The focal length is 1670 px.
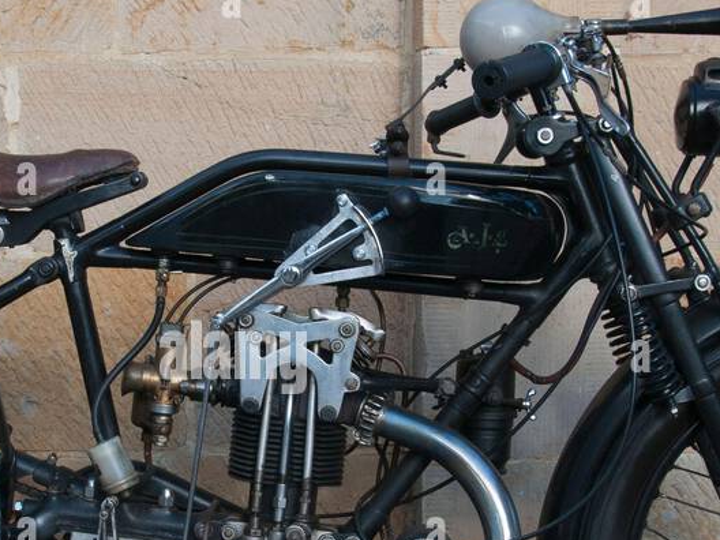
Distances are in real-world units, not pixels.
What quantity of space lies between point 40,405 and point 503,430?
139cm

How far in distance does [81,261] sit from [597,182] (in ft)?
3.22

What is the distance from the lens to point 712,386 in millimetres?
3143

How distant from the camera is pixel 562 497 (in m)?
3.21

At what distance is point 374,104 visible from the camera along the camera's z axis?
4.19 m

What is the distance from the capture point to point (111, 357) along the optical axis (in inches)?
159

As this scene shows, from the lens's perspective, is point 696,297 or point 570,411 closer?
point 696,297

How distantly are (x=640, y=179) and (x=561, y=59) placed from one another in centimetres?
28

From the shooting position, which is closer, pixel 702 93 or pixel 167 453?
pixel 702 93

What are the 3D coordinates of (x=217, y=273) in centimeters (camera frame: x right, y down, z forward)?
(-27, 1, 318)

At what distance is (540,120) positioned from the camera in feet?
10.2

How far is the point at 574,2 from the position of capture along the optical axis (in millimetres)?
4082

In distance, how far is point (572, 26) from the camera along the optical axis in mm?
3212

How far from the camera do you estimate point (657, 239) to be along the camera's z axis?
325cm

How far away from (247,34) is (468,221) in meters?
1.25

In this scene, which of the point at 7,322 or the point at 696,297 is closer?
the point at 696,297

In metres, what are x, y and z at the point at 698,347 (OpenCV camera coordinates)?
(0.63, 0.15, 3.17)

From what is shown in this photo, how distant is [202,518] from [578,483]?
72 centimetres

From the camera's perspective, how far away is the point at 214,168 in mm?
3108

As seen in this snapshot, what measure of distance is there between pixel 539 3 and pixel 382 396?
130cm

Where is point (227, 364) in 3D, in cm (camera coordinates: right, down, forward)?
(-25, 17, 308)
